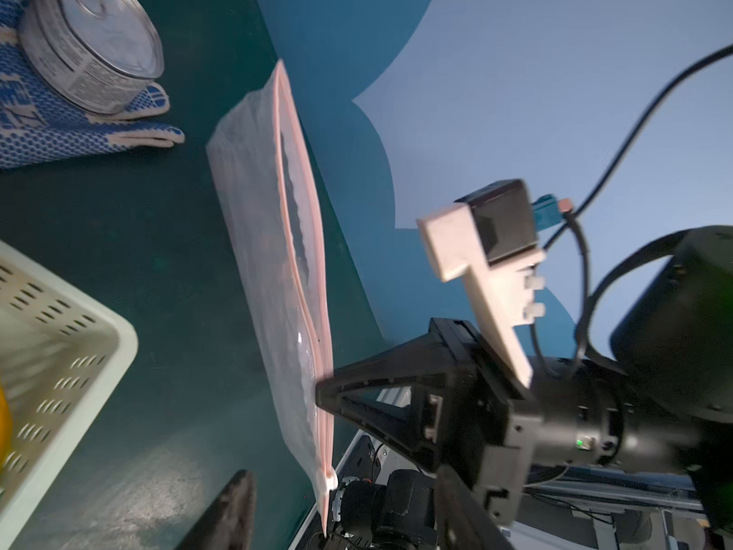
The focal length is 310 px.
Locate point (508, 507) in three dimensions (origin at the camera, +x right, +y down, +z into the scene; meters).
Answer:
(0.067, 0.103, 0.144)

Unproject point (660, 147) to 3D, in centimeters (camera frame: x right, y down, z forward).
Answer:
(35.0, -14.1, 40.9)

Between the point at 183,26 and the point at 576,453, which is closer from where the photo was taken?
the point at 576,453

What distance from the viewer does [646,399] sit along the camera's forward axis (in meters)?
0.16

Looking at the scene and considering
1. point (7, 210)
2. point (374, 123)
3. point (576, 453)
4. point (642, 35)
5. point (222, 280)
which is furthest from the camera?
point (374, 123)

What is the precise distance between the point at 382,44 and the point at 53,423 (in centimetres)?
53.5

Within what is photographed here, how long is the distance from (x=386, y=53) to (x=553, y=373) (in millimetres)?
465

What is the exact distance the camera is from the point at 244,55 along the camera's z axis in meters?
0.43

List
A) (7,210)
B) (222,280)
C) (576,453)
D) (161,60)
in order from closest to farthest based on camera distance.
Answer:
1. (576,453)
2. (7,210)
3. (161,60)
4. (222,280)

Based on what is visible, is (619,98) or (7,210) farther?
(619,98)

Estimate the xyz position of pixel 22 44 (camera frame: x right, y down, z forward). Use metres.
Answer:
(-0.240, -0.151, 0.210)

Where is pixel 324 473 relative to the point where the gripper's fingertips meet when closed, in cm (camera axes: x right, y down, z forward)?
(-2.1, 6.2, 9.7)

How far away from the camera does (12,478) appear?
0.14 m

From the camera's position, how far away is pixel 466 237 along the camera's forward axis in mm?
141

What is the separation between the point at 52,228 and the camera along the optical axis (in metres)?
0.22

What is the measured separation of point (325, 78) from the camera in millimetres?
507

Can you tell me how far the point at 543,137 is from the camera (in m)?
0.45

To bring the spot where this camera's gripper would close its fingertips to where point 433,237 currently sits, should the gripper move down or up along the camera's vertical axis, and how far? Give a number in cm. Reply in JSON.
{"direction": "up", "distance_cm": 7.3}

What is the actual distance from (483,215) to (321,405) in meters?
0.13

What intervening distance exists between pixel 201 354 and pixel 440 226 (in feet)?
0.88

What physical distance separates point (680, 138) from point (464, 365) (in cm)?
44.0

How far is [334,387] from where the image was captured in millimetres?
177

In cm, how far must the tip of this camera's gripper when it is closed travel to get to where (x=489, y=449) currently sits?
7.9

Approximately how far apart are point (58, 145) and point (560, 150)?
1.762 feet

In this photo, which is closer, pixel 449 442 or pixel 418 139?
pixel 449 442

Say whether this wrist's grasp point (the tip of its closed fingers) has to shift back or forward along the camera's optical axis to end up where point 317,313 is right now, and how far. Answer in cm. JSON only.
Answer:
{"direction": "forward", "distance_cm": 7.7}

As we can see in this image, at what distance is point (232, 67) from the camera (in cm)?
40.7
